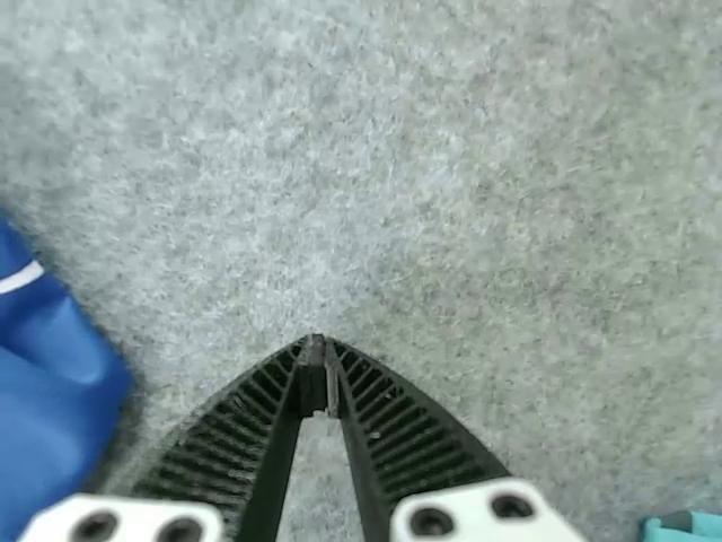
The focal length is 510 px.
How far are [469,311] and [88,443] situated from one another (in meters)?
0.104

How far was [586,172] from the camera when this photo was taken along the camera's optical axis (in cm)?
14.6

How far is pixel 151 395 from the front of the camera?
0.142 metres

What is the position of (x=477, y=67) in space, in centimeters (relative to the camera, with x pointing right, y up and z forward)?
(3.5, 5.5, 14.2)

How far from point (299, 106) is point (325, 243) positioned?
0.038m

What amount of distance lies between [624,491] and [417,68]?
0.136 m

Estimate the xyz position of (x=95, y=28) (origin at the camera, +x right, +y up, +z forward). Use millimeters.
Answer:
(-67, 62, 135)

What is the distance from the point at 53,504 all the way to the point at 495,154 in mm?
144

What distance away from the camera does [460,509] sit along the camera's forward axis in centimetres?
7.3

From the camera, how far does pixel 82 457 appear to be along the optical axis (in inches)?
4.92

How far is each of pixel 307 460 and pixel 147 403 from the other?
0.047m

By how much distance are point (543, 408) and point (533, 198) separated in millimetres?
60

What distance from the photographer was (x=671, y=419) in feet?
0.497

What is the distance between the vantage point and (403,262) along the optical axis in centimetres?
14.4

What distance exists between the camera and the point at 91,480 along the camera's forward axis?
0.469 feet

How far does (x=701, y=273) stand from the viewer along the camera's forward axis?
0.490ft

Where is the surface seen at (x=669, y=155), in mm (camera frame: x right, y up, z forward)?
(91, 32, 147)

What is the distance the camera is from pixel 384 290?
14.4cm
